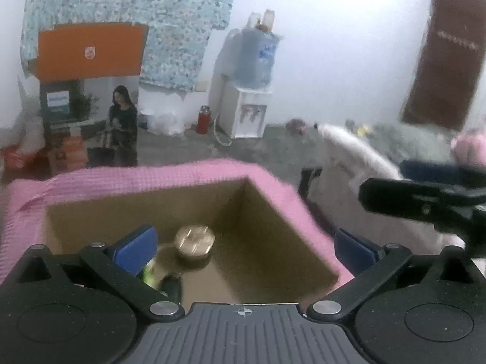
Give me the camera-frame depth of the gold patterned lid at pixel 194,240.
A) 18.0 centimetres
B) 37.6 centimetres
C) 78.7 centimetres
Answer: B) 37.6 centimetres
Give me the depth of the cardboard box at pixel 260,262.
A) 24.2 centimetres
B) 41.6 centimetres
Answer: B) 41.6 centimetres
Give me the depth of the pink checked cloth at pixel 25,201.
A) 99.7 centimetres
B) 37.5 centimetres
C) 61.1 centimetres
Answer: B) 37.5 centimetres
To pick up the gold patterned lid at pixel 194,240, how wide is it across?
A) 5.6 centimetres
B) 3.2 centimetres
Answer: A) 5.6 centimetres
